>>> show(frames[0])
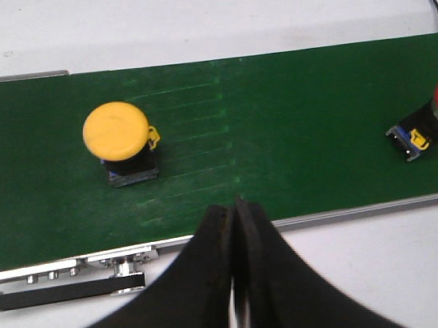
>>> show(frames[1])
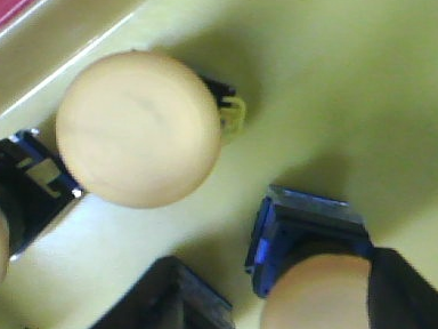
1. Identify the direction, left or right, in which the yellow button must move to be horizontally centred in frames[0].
Right.
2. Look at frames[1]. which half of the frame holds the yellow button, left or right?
Left.
